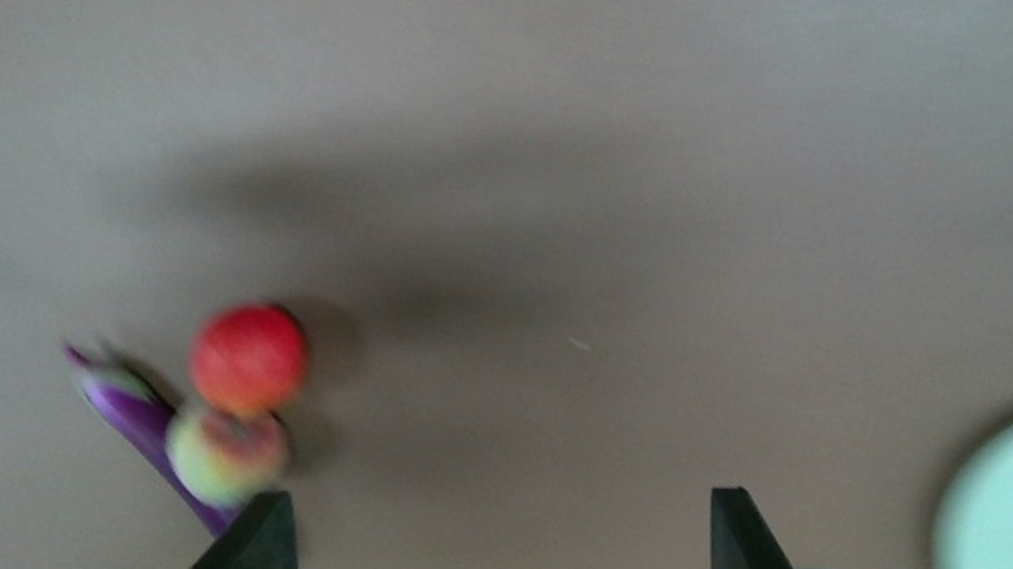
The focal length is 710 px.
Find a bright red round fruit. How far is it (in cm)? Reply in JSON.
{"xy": [247, 362], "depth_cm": 51.2}
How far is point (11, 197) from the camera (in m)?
0.57
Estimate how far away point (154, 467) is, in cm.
59.3
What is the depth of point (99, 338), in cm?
58.8
